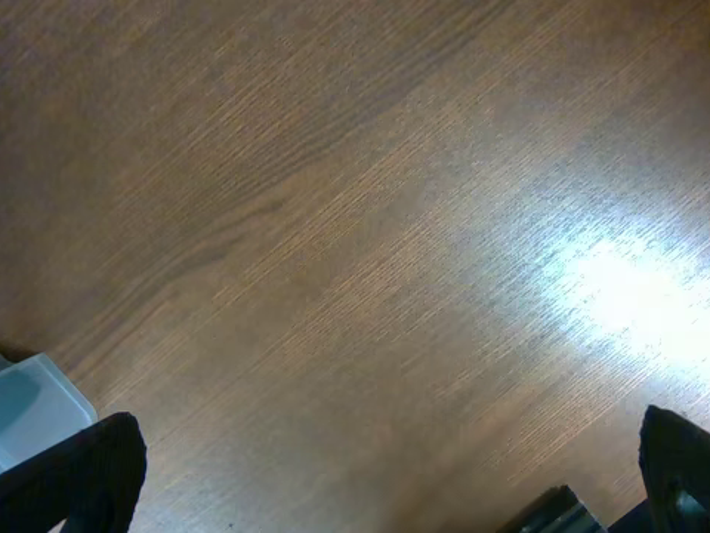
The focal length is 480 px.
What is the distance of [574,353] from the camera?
14.20 inches

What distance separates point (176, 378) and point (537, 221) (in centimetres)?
28.4

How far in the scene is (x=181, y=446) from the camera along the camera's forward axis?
0.362m

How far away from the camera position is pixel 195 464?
365 mm

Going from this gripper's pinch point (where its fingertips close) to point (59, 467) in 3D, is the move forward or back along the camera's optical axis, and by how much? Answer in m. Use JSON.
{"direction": "back", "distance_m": 0.021}

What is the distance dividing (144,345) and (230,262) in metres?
0.087

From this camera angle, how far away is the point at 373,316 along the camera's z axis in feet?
1.142

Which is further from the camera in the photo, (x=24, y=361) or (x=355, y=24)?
(x=24, y=361)

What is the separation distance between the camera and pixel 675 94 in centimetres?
32.6

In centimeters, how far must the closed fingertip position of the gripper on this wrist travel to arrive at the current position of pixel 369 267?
24.9

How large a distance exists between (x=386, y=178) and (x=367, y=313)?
0.317 feet

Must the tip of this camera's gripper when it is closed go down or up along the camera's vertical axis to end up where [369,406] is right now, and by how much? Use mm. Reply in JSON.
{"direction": "down", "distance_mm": 71}

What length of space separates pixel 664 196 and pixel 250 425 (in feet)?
1.145

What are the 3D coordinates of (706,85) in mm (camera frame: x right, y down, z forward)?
(248, -128, 326)

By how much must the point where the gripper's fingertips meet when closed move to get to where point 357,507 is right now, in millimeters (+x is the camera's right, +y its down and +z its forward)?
(-1, 155, 283)

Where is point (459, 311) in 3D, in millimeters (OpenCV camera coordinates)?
(77, 33, 350)

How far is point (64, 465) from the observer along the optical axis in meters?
0.075

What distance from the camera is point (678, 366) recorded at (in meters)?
0.367

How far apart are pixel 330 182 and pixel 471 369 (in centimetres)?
17.3

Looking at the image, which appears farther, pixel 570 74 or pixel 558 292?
pixel 558 292

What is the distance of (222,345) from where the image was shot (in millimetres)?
348

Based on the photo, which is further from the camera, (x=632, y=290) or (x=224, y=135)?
(x=632, y=290)

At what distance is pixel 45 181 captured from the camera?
1.052ft

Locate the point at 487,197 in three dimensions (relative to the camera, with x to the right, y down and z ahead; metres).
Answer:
(0.094, -0.049, 0.335)

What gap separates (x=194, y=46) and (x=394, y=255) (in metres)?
0.188
